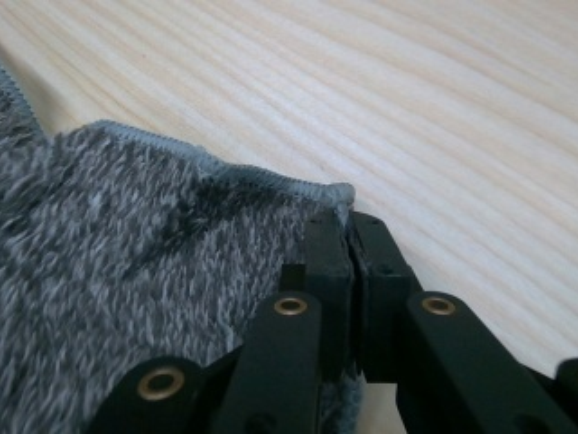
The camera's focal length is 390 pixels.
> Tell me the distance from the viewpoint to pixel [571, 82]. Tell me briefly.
0.138 m.
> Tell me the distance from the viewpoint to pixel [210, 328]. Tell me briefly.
0.093 m.
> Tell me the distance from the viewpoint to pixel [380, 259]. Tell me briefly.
0.078 m.
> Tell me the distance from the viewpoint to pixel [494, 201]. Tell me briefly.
0.123 m.
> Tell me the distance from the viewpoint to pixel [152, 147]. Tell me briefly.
0.117 m.
